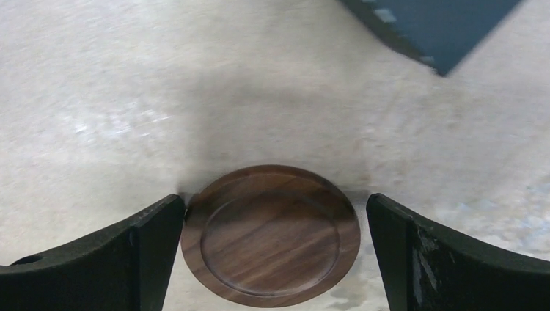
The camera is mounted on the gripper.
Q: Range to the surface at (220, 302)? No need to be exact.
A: 19 centimeters
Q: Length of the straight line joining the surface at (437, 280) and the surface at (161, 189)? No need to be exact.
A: 12 centimeters
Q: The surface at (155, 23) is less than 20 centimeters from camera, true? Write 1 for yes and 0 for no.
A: 1
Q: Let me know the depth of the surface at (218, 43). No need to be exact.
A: 12 centimeters
